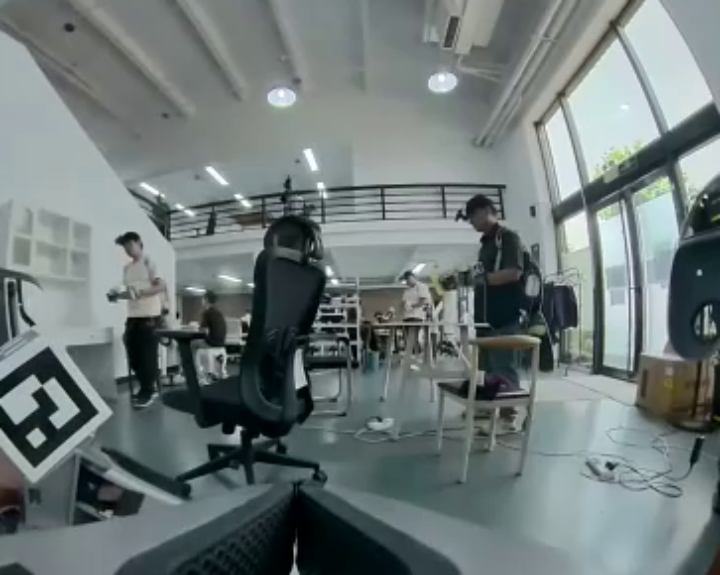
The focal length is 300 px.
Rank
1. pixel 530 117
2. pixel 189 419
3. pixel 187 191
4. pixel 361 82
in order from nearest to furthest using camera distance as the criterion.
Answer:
pixel 189 419 < pixel 530 117 < pixel 361 82 < pixel 187 191

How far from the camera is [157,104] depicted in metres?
5.525

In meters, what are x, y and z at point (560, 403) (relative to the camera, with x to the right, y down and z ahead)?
(1.987, 1.045, 2.579)

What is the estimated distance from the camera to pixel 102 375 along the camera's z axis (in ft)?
7.919

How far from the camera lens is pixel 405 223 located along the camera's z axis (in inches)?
242.32

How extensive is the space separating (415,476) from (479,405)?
18.79 inches

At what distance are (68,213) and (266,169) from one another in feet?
18.460

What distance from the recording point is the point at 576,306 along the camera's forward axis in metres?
4.477

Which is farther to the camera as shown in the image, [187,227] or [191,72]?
[187,227]

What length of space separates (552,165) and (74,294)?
732.4 centimetres

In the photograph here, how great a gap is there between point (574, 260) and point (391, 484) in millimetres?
5034

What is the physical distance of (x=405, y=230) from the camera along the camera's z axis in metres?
6.149

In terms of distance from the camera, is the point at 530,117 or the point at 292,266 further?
the point at 530,117

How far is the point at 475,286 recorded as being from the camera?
6.687ft

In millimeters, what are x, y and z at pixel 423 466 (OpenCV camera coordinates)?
(368, 936, 1425)

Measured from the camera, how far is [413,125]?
6552 mm

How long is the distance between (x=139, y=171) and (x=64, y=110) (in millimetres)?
5087

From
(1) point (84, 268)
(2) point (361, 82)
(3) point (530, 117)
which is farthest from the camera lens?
(2) point (361, 82)

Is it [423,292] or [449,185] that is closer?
[423,292]

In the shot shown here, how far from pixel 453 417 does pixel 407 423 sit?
42.6 cm

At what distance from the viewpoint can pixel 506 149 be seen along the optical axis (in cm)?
611.1

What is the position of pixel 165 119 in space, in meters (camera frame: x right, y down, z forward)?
(-4.642, -4.431, 6.150)

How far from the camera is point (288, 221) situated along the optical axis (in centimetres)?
110.8
